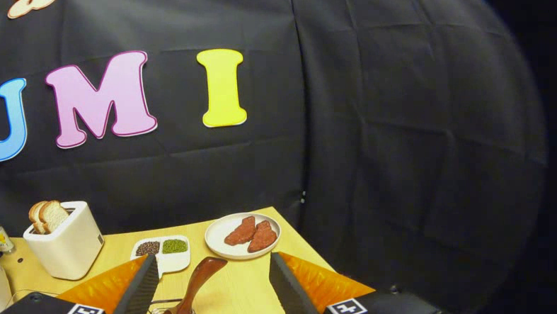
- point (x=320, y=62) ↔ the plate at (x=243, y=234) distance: 78.3 centimeters.
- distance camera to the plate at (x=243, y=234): 54.3 centimeters.
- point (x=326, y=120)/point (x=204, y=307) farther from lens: Point (x=326, y=120).
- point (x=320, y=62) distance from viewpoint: 86.1 centimeters.
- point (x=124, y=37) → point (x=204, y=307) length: 87.3 centimeters.
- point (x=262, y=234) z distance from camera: 53.3 centimeters.
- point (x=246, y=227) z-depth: 57.0 centimeters.
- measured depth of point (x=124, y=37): 51.6 centimeters.
